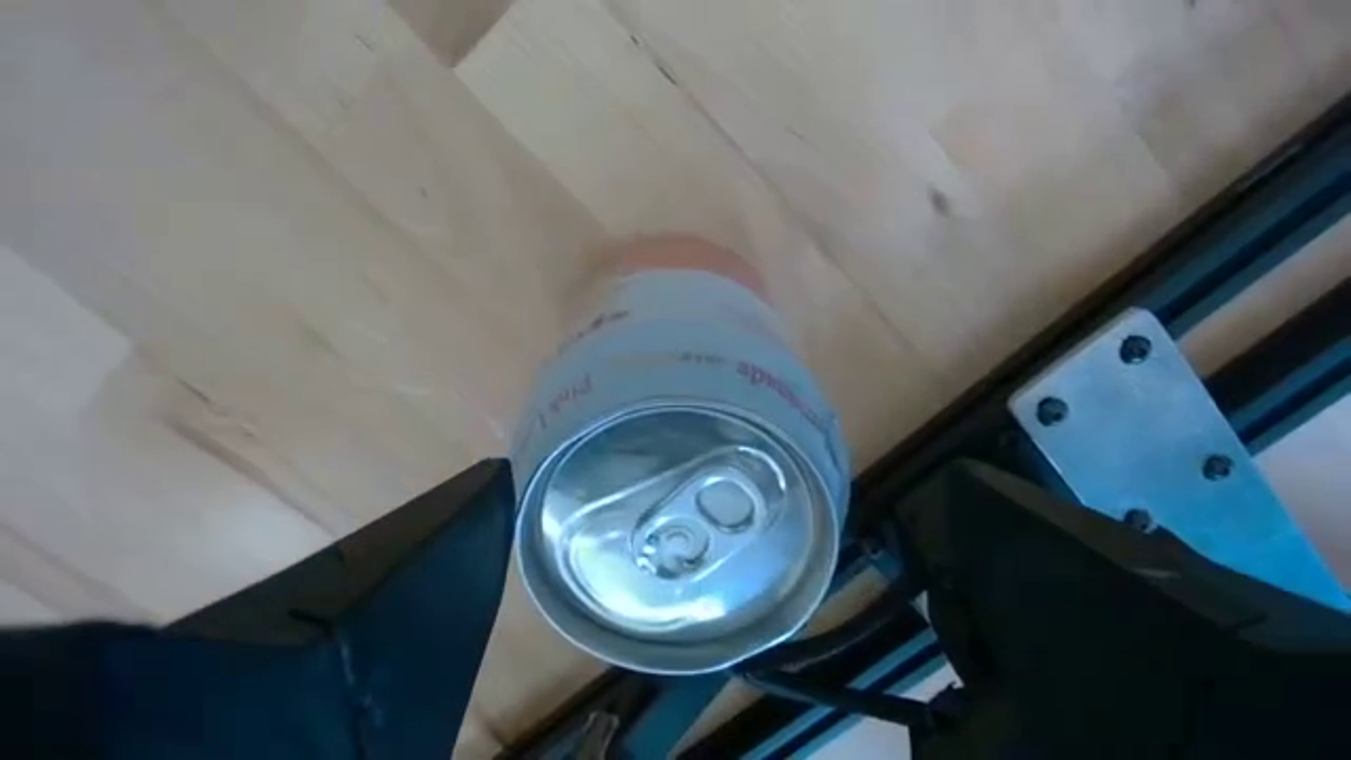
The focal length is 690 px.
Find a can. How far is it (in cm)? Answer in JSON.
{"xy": [682, 463], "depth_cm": 12.0}
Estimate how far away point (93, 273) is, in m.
0.221
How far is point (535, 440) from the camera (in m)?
0.119
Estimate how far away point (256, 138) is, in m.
0.207
